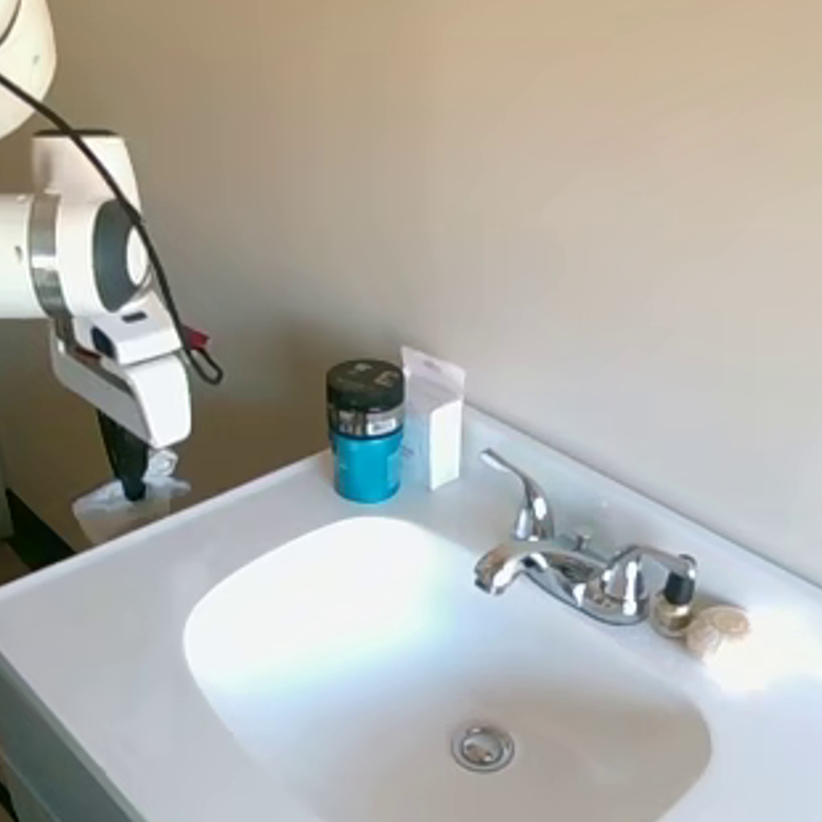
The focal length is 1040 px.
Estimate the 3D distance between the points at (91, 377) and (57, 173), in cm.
21.0
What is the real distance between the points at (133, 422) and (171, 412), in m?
0.042
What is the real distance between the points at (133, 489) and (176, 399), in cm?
15.3
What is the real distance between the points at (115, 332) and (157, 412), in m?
0.074
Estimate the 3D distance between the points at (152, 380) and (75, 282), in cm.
12.6
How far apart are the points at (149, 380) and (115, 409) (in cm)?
7.7
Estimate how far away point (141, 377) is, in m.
0.882
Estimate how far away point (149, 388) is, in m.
0.886
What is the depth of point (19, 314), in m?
0.799
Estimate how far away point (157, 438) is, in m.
0.905
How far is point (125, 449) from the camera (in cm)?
98.2
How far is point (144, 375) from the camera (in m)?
0.883
